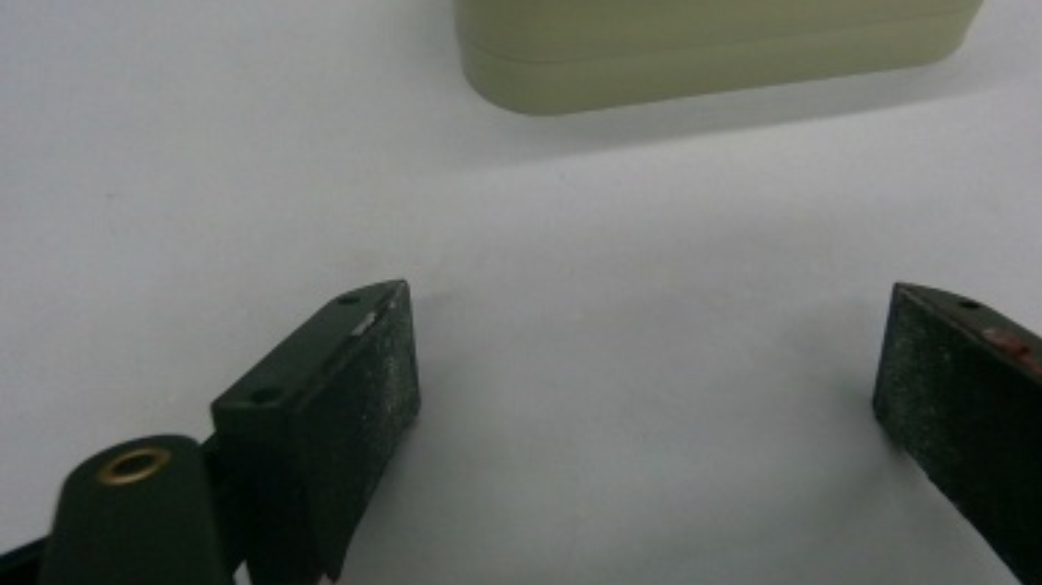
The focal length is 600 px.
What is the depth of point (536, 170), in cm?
12.6
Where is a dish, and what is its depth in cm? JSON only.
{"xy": [719, 34], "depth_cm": 12.3}
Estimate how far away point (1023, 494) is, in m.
0.066
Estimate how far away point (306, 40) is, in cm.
14.5
